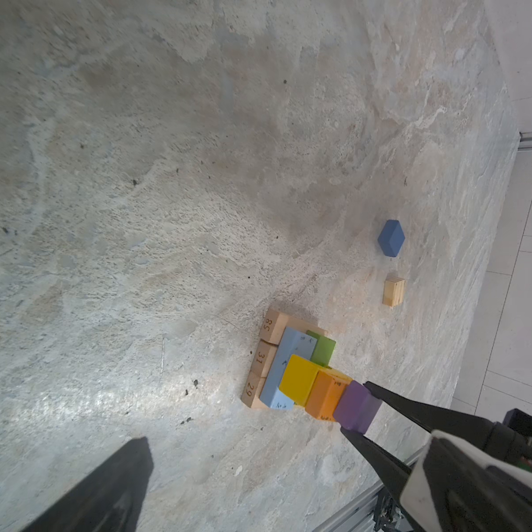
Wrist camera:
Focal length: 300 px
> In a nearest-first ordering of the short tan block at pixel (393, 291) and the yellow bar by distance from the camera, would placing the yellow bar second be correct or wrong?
wrong
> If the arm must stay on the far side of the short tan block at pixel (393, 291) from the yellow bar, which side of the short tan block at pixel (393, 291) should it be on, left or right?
right
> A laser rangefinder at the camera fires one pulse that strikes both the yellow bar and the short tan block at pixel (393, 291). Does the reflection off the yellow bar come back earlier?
yes
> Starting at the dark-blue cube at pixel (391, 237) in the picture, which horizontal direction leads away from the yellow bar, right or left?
right
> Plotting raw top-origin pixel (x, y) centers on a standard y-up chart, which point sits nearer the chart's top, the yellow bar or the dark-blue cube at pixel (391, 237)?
the yellow bar
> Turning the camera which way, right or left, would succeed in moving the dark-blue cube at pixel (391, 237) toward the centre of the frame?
right
